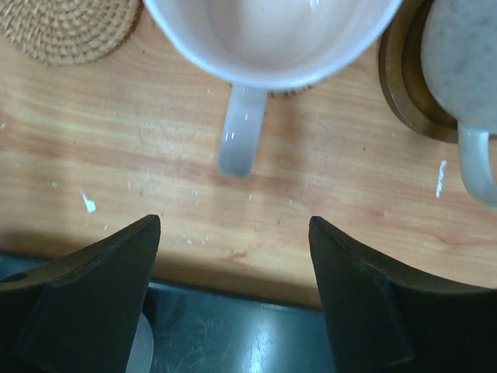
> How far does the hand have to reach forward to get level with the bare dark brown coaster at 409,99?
About 2.9 inches.
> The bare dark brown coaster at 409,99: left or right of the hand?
Right.
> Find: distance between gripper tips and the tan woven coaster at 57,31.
About 6.3 inches.
